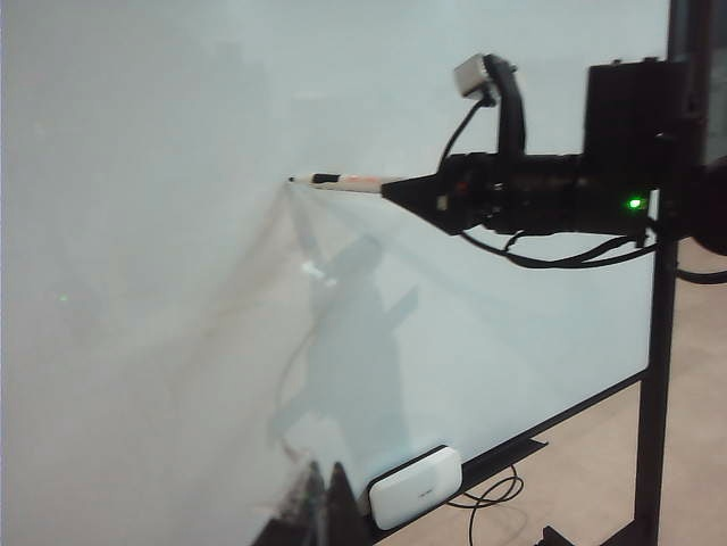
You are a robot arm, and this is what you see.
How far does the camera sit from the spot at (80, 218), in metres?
0.42 metres.

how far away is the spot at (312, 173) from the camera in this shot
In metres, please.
0.51 metres.

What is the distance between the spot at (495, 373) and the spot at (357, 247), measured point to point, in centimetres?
29 centimetres.

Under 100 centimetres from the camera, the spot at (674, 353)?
Nope.

